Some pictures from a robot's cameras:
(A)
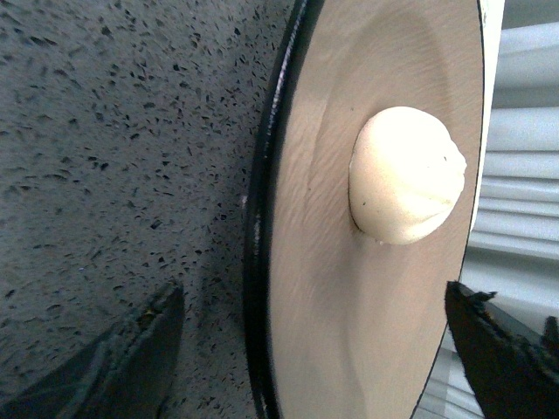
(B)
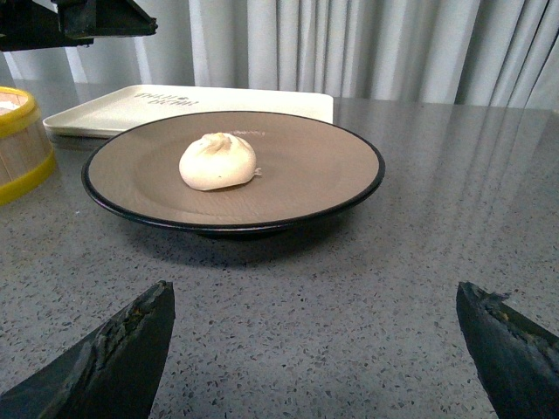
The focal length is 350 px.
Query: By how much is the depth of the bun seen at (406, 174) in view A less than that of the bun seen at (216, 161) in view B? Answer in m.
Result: 0.126
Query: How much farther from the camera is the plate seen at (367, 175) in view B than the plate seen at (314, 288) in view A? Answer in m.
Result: 0.116
